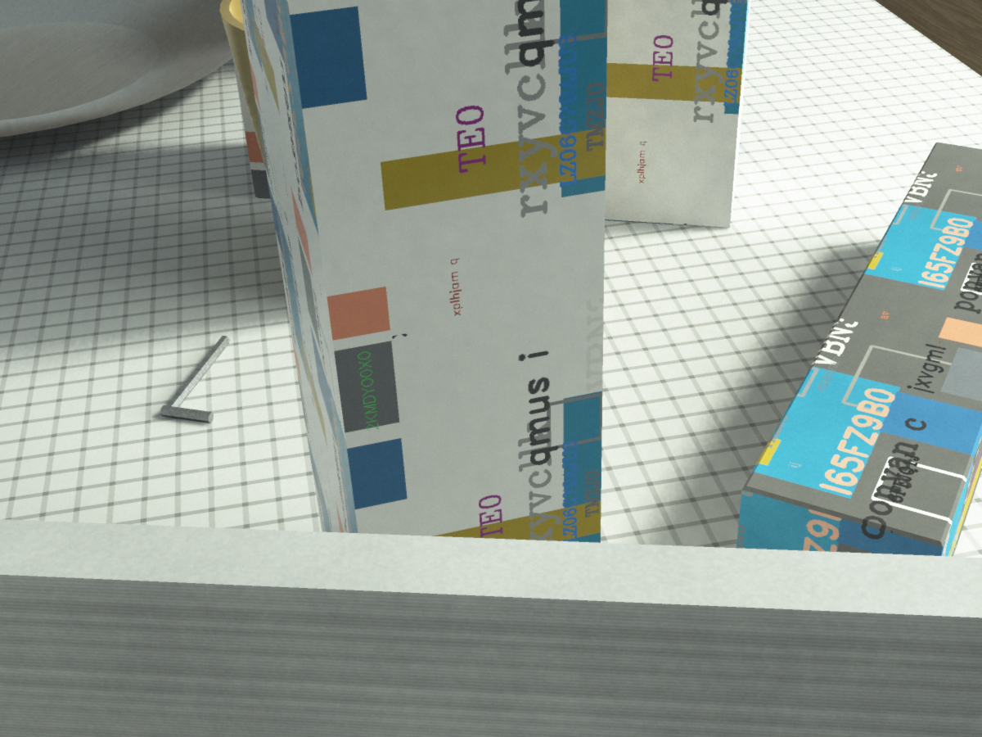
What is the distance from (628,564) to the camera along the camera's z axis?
0.497 feet

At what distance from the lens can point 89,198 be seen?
20.01 inches

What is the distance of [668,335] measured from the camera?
0.410m

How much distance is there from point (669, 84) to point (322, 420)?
0.250m

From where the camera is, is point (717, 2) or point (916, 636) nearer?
point (916, 636)

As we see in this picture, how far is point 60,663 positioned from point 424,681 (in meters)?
0.047

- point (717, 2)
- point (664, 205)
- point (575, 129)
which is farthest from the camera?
point (664, 205)

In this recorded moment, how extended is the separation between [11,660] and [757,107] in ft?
1.503

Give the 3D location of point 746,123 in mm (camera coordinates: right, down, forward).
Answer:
(110, -105, 543)

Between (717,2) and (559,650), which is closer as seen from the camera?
(559,650)

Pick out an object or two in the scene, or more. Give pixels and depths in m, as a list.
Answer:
- hex key (190, 385): 0.392 m

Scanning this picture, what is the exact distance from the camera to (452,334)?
0.599ft

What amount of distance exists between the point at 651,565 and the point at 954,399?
0.613 feet

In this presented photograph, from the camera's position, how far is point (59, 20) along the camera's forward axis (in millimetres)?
676

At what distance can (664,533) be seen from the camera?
33.2 cm

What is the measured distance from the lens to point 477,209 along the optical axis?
0.173 m

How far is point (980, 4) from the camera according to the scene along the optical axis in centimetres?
299.1

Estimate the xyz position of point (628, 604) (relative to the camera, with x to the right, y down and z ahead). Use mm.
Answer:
(16, 27, 147)
